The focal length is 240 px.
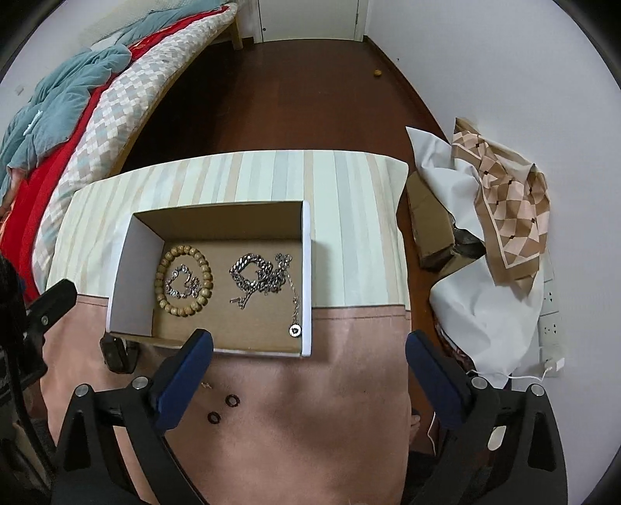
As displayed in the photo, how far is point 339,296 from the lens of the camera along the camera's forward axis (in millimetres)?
232

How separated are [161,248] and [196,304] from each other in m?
0.084

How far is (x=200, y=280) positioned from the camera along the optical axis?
0.234 meters

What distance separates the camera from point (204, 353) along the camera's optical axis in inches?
3.61

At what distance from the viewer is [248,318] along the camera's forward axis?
0.730 feet

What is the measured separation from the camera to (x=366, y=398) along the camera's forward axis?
0.199 metres

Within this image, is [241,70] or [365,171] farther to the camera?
[241,70]

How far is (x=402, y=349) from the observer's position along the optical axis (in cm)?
21.5

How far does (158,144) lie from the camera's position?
2.921 feet

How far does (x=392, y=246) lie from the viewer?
9.89 inches

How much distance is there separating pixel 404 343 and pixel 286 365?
0.117m

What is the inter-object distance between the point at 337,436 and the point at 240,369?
0.116 metres

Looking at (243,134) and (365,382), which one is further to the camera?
(243,134)

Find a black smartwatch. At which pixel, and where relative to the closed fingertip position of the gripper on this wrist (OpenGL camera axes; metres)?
[116, 354], offset (-0.189, -0.051, -0.035)

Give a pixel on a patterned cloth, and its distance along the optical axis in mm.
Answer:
[512, 209], 423 mm

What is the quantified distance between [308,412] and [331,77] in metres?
1.509

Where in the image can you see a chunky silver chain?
(255, 272)

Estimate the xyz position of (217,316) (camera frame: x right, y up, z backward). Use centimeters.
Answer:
(-9.1, -5.2, -22.2)

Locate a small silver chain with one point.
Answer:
(182,285)

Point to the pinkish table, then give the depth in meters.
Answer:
(310,427), 0.189 meters

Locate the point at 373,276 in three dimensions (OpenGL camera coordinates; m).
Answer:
(0.066, -0.012, -0.239)

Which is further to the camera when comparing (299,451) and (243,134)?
(243,134)

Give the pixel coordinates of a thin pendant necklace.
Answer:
(294, 330)
